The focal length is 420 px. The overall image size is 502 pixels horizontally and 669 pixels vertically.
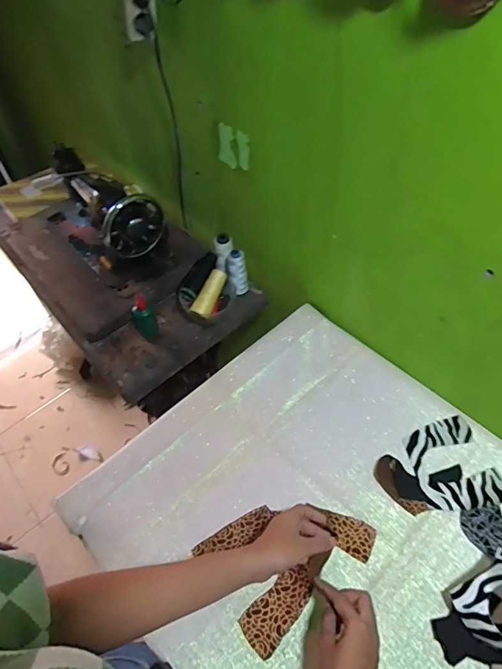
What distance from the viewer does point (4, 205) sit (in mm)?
1167

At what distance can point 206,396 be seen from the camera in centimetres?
79.3

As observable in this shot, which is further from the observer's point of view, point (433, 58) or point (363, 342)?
point (363, 342)

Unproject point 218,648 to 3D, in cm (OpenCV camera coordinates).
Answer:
(-4.4, 41.5, 56.6)

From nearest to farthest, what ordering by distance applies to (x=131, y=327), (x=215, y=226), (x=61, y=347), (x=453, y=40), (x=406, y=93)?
(x=453, y=40) → (x=406, y=93) → (x=131, y=327) → (x=215, y=226) → (x=61, y=347)

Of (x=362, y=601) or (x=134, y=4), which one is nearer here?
(x=362, y=601)

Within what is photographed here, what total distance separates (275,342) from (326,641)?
502 mm

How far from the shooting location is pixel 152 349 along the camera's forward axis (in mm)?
889

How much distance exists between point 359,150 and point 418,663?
27.49 inches

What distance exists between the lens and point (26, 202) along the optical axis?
1.18m

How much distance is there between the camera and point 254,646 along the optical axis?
56.4 centimetres

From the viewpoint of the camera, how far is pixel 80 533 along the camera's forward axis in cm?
65.4

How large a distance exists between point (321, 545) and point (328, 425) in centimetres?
25.1

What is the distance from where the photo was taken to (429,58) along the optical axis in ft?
1.50

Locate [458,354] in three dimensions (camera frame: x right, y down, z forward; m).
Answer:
(0.347, 0.032, 0.707)

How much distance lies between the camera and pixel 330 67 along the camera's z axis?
559 millimetres

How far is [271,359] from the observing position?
84.1cm

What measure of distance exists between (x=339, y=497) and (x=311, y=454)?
3.20 inches

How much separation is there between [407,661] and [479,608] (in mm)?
116

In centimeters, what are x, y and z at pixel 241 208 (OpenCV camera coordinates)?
(-2.4, -30.4, 99.3)

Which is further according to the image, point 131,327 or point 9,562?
point 131,327

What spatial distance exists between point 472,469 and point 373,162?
0.51 m

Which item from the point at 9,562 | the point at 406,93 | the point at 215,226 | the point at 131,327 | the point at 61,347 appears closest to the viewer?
the point at 9,562
